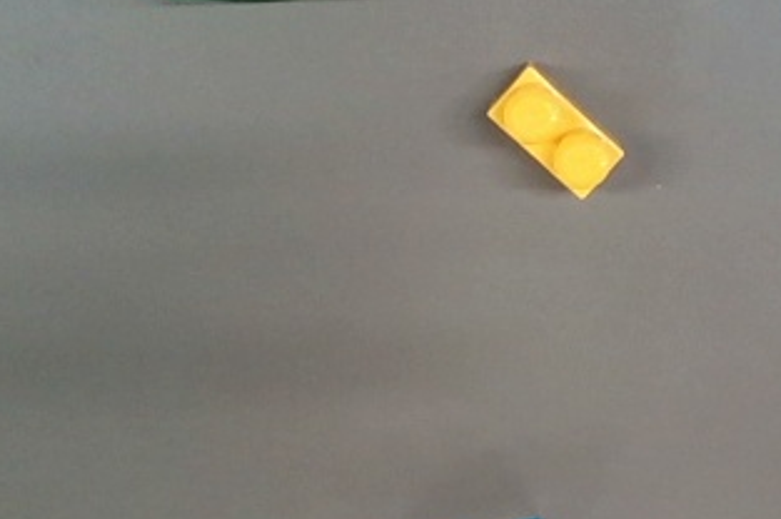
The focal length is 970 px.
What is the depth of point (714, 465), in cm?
56.1
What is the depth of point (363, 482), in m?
0.560
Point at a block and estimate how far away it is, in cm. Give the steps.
Location: (532, 111)
Opposite edges: (506, 88), (605, 177)
Apparent size = sqrt((605 - 506)**2 + (177 - 88)**2) = 133 px
True size ~ 6.2 cm
Depth = focal length * true size / apparent size = 970 * 6.2 / 133 = 45.2 cm
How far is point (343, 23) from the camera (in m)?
0.478
